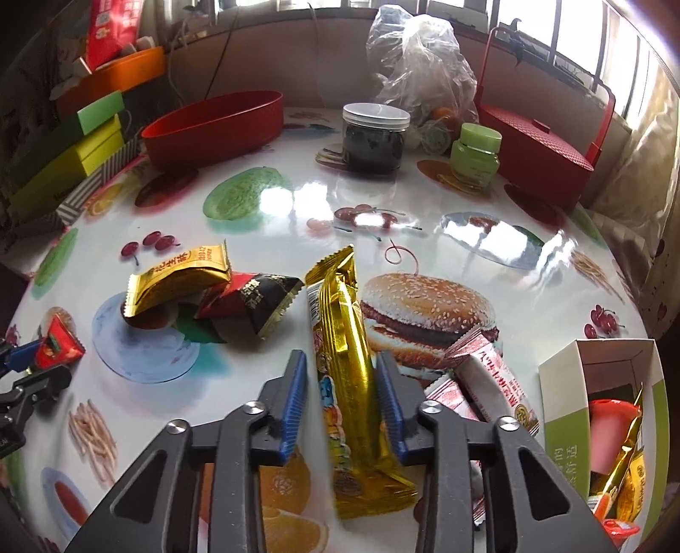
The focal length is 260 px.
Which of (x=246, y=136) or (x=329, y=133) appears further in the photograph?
(x=329, y=133)

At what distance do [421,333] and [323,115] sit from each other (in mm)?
410

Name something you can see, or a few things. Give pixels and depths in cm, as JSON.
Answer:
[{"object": "white lid", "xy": [376, 113], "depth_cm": 21.7}, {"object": "small green jar", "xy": [474, 155], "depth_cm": 22.7}, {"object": "gold sachet", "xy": [179, 277], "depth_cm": 13.7}, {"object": "red oval tub", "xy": [213, 128], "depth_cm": 22.6}, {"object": "long gold snack bar", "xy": [347, 374], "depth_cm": 10.3}]

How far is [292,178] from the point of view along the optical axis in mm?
237

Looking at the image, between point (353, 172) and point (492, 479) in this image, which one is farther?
point (353, 172)

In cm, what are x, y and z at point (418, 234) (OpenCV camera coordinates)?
(6.2, -4.3, 19.2)

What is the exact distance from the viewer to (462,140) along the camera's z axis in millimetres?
228

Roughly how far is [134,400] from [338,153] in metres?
0.30

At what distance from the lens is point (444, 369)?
0.420 ft

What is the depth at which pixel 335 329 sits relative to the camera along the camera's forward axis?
11.4 cm

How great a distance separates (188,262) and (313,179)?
14.6 cm

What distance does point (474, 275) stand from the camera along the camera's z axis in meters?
0.17

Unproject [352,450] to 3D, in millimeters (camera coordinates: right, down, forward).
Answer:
(5, 62, 87)

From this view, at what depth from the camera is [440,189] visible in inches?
9.32

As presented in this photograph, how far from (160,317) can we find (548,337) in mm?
264

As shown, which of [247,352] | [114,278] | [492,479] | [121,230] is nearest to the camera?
[492,479]

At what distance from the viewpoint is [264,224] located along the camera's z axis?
0.635 ft

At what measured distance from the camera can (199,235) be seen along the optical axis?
0.19 meters
